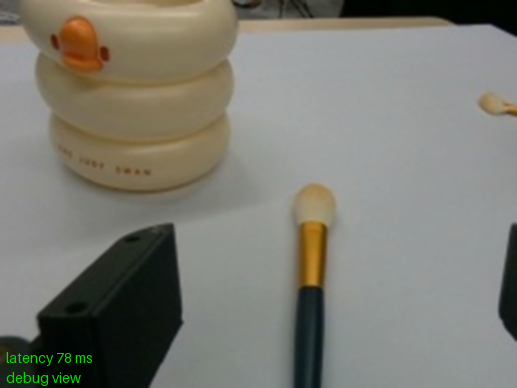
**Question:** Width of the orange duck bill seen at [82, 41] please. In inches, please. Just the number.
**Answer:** 0.7

